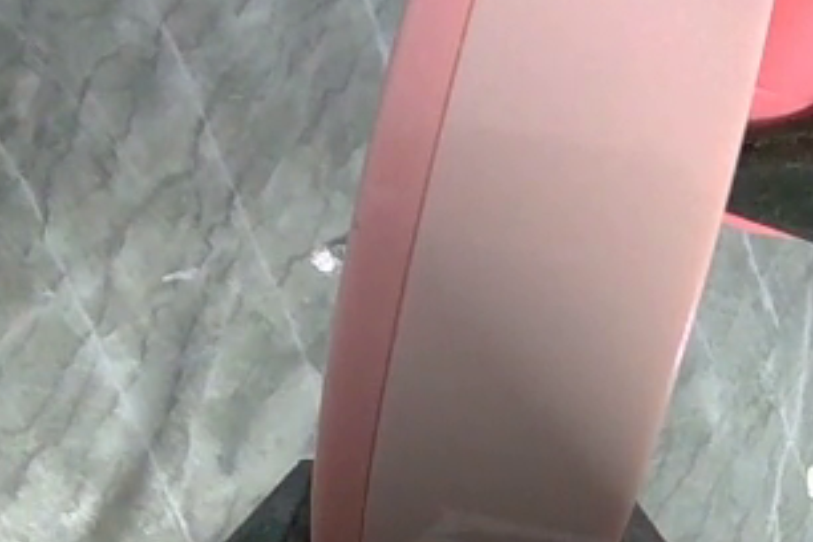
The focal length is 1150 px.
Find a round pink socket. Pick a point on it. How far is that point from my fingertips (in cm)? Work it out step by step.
Where the fingertips would meet: at (470, 493), depth ≈ 14.9 cm
Round pink socket: at (580, 43), depth ≈ 8.6 cm
Ahead = object depth - fingertip depth = 8.6 - 14.9 = -6.3 cm
Right of the fingertips ≈ 1.1 cm
Down from the fingertips ≈ -4.1 cm
Distance = sqrt(ahead^2 + right^2 + down^2) = sqrt((-6.3)^2 + 1.1^2 + (-4.1)^2) = 7.6 cm
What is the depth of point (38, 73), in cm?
19.6
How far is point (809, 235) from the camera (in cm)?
14.9
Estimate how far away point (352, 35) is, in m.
0.225
